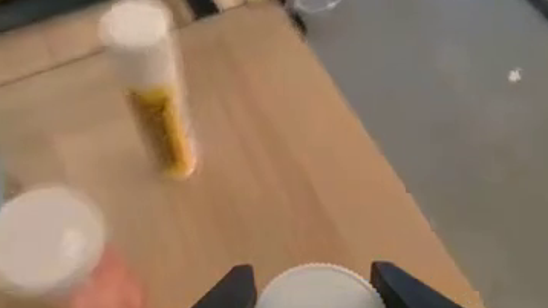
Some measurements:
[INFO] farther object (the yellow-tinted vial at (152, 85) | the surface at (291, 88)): The surface at (291, 88)
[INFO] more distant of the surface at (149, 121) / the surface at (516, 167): The surface at (516, 167)
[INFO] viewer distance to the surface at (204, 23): 8.9 inches
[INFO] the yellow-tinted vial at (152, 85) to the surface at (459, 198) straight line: 49.7 inches
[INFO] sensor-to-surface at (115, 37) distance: 5.4 inches
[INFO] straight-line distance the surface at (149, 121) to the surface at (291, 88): 2.9 inches
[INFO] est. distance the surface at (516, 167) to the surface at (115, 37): 54.7 inches
